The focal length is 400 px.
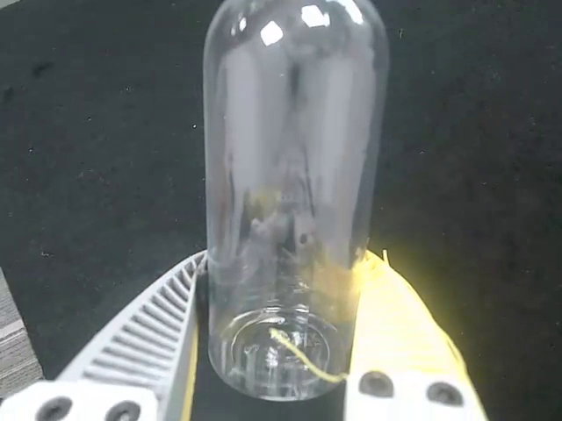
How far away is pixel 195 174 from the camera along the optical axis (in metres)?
0.265

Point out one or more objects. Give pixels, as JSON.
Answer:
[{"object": "capless bottle", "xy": [295, 132]}]

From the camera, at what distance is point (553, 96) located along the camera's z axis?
0.859 feet

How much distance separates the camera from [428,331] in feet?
0.311

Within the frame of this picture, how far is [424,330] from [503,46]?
0.256 meters

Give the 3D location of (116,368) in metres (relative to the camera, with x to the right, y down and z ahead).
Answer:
(-0.033, 0.035, 0.086)

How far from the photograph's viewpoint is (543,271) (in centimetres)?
23.7

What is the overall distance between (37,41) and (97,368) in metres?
0.286

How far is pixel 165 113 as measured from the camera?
0.272 meters

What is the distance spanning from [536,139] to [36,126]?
0.333m

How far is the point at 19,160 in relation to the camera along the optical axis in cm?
27.4

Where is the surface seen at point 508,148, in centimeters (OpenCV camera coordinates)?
(15.2, -3.7, 25.7)

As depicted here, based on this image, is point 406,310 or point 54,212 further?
point 54,212

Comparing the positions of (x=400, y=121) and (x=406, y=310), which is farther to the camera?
(x=400, y=121)

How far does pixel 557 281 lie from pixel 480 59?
0.497 ft

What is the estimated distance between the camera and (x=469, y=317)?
23.4cm

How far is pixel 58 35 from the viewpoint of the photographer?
287 millimetres
